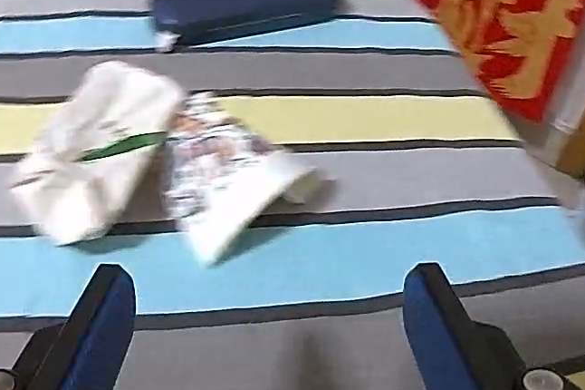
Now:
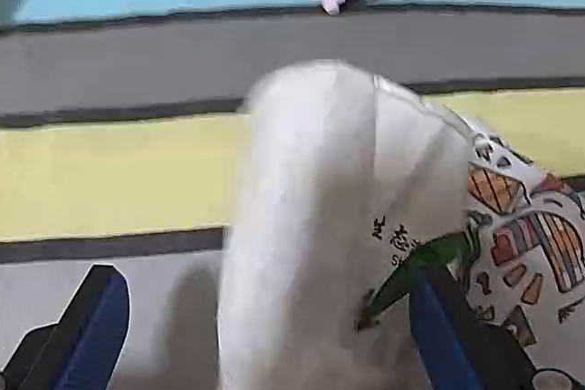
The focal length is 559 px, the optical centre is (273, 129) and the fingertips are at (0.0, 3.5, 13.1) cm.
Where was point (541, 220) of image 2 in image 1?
[228, 167]
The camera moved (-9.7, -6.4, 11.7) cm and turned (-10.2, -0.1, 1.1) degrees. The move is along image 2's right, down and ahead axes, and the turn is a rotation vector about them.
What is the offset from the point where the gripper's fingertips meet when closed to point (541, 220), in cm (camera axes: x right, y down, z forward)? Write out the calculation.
Match in image 1: (228, 167)
Lens distortion: too large to triangulate
Depth by eye ≈ 13.1 cm
Right of the camera ≈ 6.9 cm
Down from the camera ≈ 2.4 cm
From the fingertips = (right, down, depth) − fingertips = (6.9, 2.4, 13.1) − (0.0, 3.5, 13.1) = (6.9, -1.1, 0.0) cm
Would closing now pinch that exact spot? no
